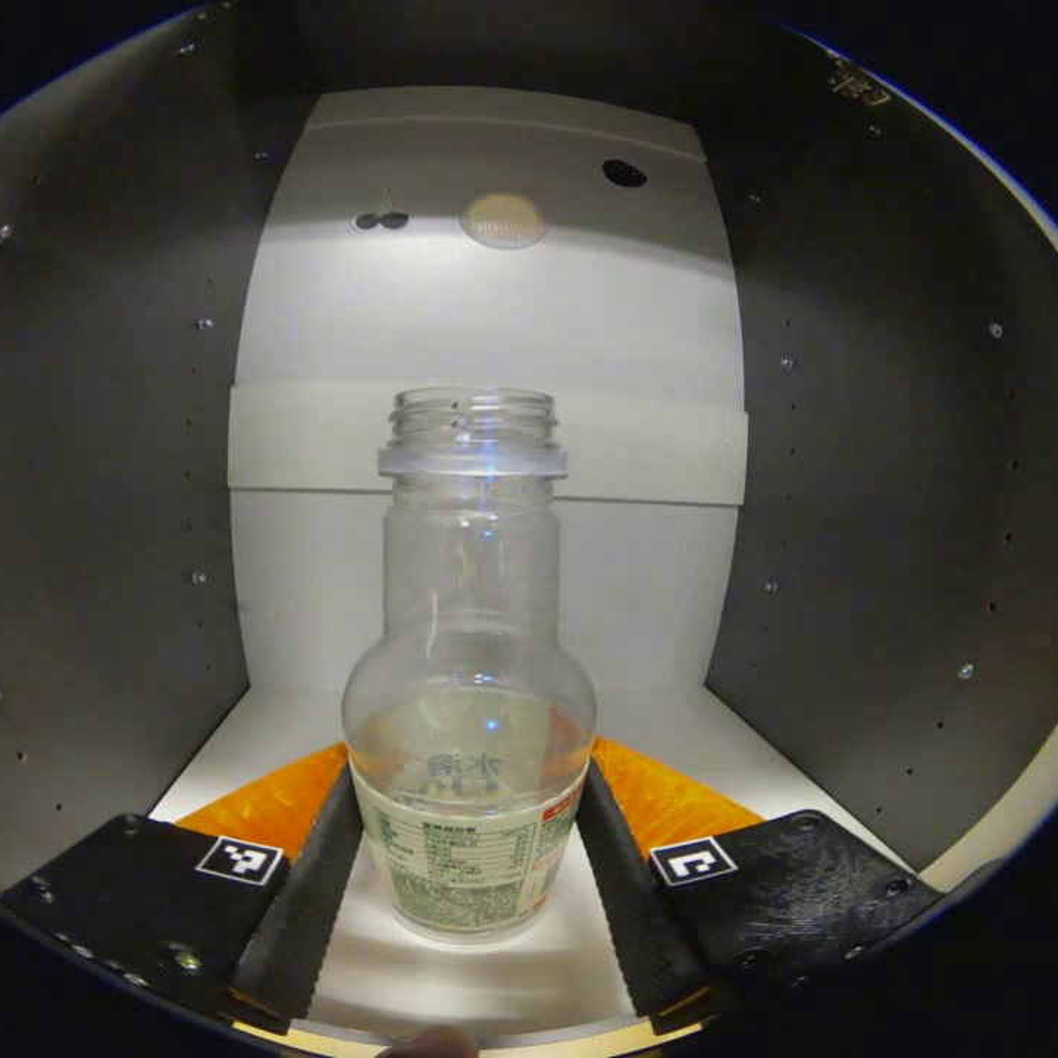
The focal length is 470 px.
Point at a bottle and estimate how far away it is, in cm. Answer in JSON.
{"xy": [469, 707], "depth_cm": 8.5}
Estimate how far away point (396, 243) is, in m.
0.256
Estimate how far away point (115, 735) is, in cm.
13.9
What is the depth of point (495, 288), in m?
0.267
